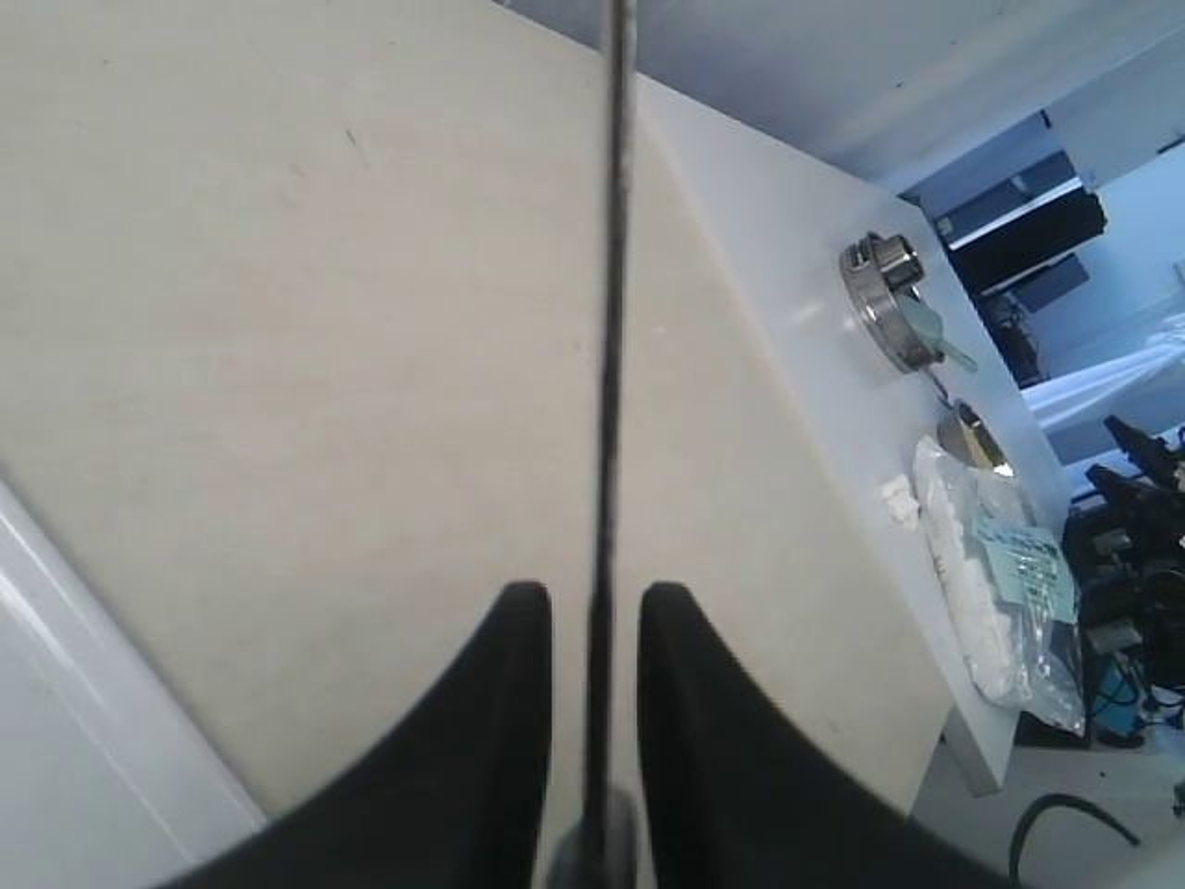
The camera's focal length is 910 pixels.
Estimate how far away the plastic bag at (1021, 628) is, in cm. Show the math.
True size ≈ 27.2 cm
Endpoints: (970, 466), (1052, 724)
Size in pixels = √((1052 − 970)² + (724 − 466)²) = 271 px
Depth = focal length × true size ÷ size in pixels = 910 × 27.2 ÷ 271 = 91.3 cm
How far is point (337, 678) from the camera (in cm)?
33.0
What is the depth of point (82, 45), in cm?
38.0
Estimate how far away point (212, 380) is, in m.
0.349
